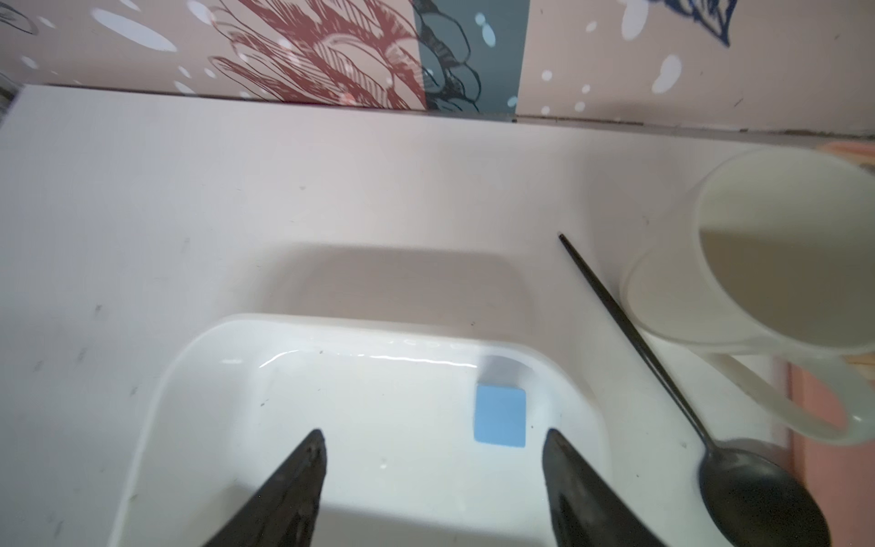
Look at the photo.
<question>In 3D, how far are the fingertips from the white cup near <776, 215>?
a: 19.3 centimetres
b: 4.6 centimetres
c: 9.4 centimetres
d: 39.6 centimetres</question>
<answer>a</answer>
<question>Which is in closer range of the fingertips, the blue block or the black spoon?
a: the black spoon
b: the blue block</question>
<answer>b</answer>
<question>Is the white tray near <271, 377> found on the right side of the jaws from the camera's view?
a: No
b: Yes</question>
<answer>a</answer>
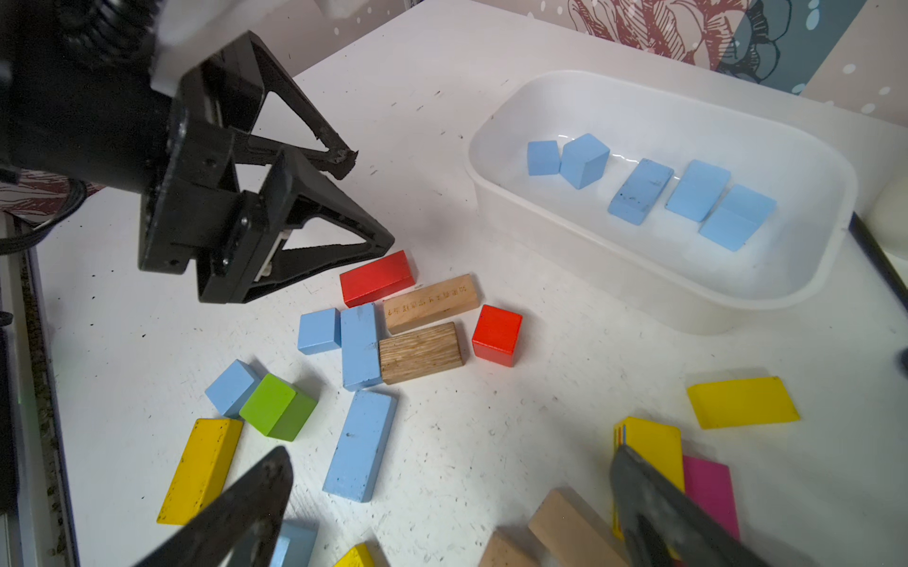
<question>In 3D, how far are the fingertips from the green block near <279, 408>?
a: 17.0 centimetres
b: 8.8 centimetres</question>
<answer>a</answer>
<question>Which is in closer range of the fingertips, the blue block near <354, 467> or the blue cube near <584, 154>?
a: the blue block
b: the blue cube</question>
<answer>a</answer>
